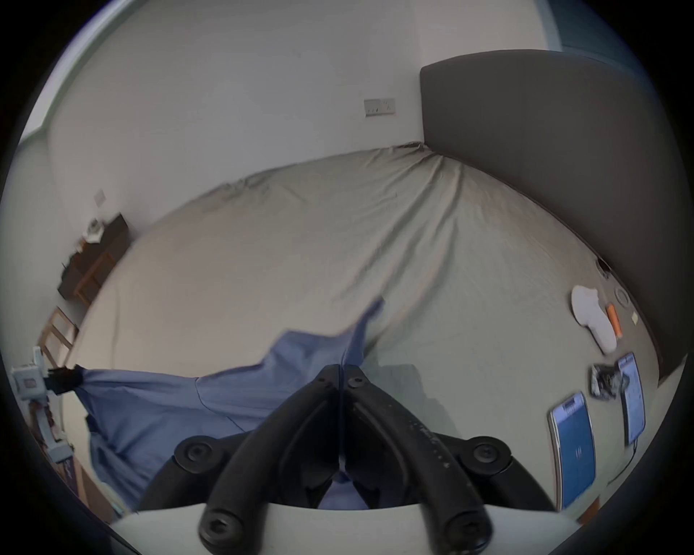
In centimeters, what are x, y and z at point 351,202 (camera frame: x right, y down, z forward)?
(1.2, -20.3, 52.9)

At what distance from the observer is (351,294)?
1.002ft

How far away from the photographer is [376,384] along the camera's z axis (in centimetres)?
20.9

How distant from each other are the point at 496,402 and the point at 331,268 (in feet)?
1.02

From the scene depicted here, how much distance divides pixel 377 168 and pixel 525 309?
70.9 centimetres

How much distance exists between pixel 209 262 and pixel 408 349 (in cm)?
48.8

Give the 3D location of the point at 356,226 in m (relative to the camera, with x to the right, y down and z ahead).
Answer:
(0.021, -0.112, 0.436)

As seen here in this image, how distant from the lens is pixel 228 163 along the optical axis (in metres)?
0.97

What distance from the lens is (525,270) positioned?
0.27 metres

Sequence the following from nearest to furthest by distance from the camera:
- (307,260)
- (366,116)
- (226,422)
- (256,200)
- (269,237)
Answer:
(226,422) → (307,260) → (269,237) → (256,200) → (366,116)

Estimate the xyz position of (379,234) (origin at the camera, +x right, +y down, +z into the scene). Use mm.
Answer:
(64, -87, 401)

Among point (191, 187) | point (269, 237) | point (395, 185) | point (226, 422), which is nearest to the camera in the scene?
point (226, 422)

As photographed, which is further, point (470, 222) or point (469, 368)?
point (470, 222)

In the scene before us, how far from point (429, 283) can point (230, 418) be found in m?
0.34

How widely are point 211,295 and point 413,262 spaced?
389 millimetres

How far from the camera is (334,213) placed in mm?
497

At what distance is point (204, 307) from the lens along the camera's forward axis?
336 millimetres

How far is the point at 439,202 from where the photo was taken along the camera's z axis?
466mm

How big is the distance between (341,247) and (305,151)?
0.94 m

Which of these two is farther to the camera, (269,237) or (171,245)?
(171,245)

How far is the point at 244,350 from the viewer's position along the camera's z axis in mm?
261

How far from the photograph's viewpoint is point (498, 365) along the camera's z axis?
0.621ft

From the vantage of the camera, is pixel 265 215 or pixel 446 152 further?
pixel 446 152
